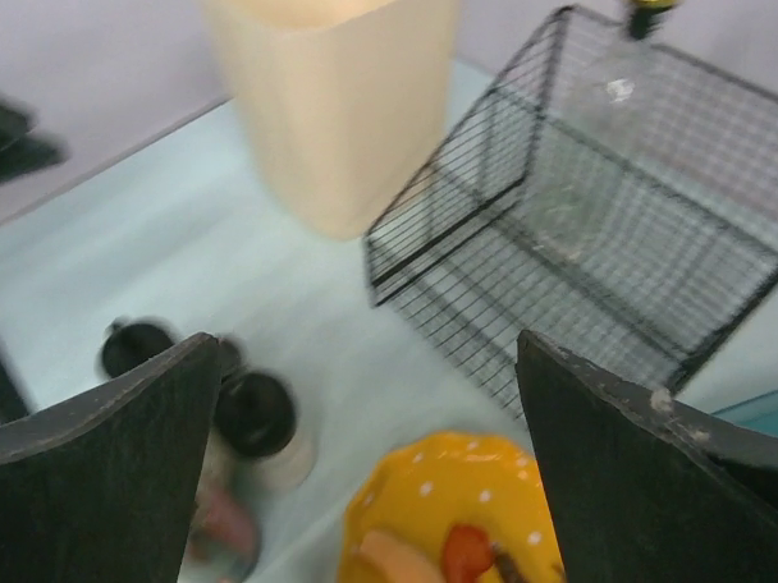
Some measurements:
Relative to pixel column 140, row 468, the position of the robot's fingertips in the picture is higher.
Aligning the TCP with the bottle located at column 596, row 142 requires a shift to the right.
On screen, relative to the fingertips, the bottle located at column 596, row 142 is higher.
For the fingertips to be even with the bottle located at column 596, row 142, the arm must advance 0.262 meters.
